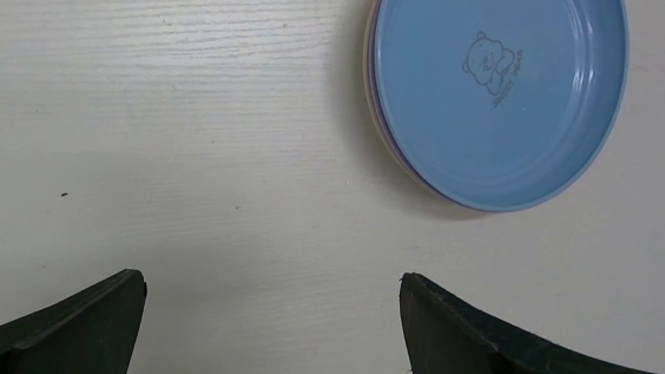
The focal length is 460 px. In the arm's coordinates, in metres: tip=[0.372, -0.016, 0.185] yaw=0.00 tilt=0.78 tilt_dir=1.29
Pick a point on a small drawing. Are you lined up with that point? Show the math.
Small drawing: pixel (489, 60)
Where the gripper would land if lowered vertically: (214, 220)
Error right in the picture ≈ 0.189 m
Error up in the picture ≈ 0.108 m
Picture right, in the arm's axes = (cos(yaw), sin(yaw)) = (cos(0.00), sin(0.00)) = (1.000, 0.000)
Picture up, in the arm's axes = (-sin(yaw), cos(yaw)) = (0.000, 1.000)
Move = error right × picture right + error up × picture up = 0.189 × (1.000, 0.000) + 0.108 × (0.000, 1.000) = (0.189, 0.108) m
New position = tip + move = (0.372, -0.016) + (0.189, 0.108) = (0.561, 0.092) m
Length of the move = √(0.189² + 0.108²) = 0.218 m
Lined up (within 0.02 m)? 0.218 ≥ 0.02, so no
